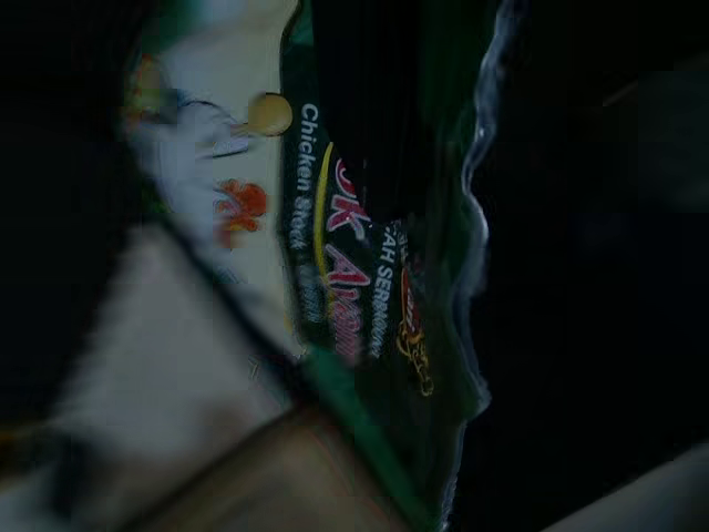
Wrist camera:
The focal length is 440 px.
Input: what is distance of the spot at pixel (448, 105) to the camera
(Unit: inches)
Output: 3.1 inches
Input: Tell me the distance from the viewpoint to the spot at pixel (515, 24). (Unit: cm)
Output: 9.8 centimetres
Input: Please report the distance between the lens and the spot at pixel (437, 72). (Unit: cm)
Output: 7.8 centimetres
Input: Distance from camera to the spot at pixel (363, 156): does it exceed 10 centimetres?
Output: No
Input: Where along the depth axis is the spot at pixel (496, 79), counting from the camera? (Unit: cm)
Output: 8.1 centimetres
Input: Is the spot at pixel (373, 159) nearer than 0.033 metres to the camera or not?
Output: No
